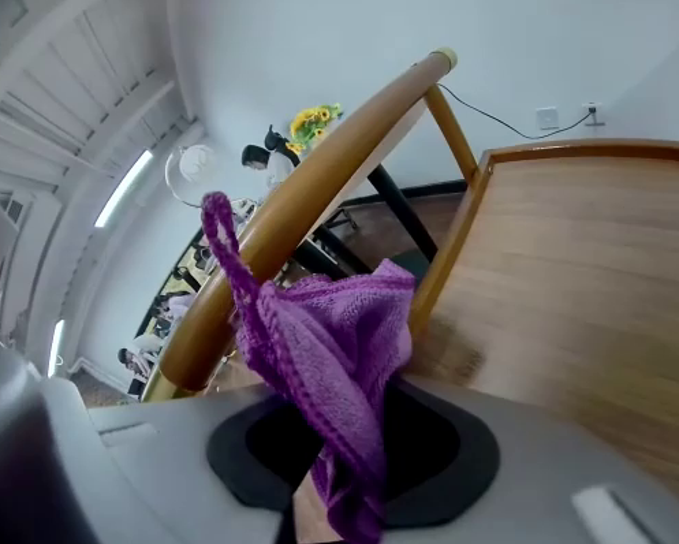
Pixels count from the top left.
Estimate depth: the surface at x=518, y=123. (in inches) about 22.7 in
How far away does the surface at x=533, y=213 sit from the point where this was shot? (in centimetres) about 12.1 cm
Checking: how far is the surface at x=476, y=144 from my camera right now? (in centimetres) about 80.7 cm
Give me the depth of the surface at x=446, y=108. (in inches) about 5.8 in
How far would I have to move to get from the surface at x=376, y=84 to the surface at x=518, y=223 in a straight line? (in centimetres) about 118.9 cm
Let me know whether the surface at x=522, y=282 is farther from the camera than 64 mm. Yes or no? yes
